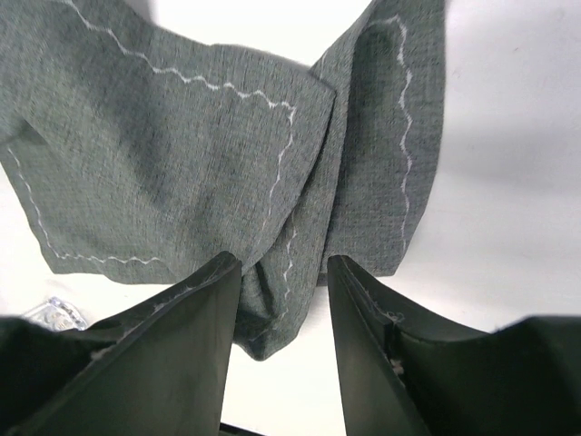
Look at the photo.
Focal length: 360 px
Input: quick q: the spot at (268, 384) farther from cam than the spot at (24, 51)? (Y/N)
Output: Y
Input: What distance is the spot at (43, 269) from the camera at? No need to be exact.
Output: ~36 cm
Input: Camera distance of the spot at (310, 199)? No need to be exact.
Output: ~20 cm
Input: Quick one: depth of the spot at (249, 163)? No need to be exact.
Output: ~23 cm
Input: Distance of the spot at (147, 148) from the lens? No need to be exact.
Output: ~21 cm
